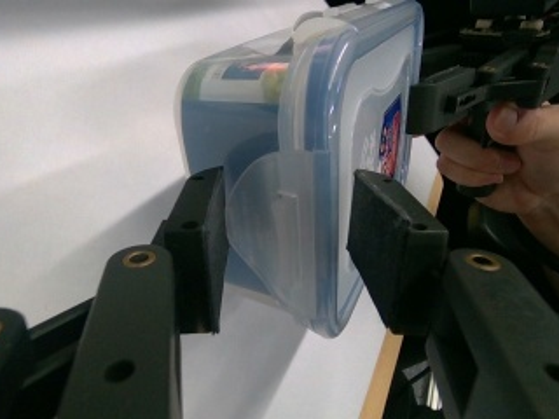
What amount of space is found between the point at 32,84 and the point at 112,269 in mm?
112

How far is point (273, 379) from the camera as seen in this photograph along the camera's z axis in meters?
0.15

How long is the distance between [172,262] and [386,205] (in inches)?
1.92

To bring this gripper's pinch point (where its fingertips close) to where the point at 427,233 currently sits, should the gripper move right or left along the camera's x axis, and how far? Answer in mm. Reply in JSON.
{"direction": "right", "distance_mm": 24}

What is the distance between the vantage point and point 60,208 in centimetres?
12.6

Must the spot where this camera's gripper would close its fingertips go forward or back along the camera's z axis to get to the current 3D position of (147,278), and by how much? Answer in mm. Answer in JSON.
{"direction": "back", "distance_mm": 43}

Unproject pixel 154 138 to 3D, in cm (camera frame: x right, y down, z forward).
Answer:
(-5.7, -3.2, 17.0)

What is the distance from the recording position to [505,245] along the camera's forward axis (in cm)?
34.5

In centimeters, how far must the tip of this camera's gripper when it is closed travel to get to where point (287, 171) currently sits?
1.6

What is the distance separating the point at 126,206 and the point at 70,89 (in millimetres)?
55

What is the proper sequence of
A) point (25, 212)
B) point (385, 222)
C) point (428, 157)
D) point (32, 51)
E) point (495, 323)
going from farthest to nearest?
1. point (428, 157)
2. point (32, 51)
3. point (25, 212)
4. point (385, 222)
5. point (495, 323)

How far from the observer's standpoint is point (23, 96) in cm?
13.5

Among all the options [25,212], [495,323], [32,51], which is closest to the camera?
[495,323]

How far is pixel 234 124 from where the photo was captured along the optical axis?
0.11 meters

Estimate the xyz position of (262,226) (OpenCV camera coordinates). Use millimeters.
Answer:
(-5, 5, 117)

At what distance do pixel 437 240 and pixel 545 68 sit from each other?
156 millimetres

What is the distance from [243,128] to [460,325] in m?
0.08

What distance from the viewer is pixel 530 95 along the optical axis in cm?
18.5

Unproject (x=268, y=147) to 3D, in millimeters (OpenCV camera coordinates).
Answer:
(-3, -18, 109)

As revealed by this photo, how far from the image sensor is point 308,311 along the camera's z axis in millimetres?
120

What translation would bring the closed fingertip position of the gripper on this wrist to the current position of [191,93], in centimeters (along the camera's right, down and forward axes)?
(-3.3, -3.9, 0.6)

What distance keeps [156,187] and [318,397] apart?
115 millimetres

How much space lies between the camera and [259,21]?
30.3cm

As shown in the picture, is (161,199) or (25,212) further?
(161,199)

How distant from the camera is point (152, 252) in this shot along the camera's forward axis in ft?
0.25

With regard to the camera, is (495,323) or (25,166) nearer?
(495,323)

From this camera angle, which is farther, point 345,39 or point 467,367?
point 345,39
